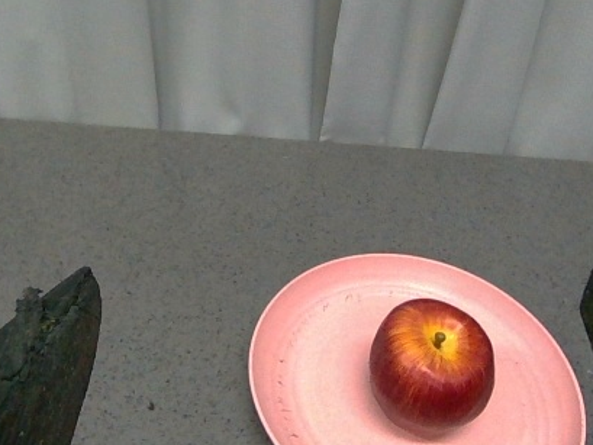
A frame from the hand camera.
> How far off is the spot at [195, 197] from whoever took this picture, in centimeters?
59.5 cm
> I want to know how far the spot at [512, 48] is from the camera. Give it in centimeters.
61.8 cm
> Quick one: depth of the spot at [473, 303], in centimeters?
47.3 cm
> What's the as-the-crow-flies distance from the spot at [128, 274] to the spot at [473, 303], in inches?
11.4 in
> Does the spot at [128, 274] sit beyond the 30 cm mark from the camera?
Yes
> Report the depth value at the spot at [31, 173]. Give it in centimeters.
61.4 cm
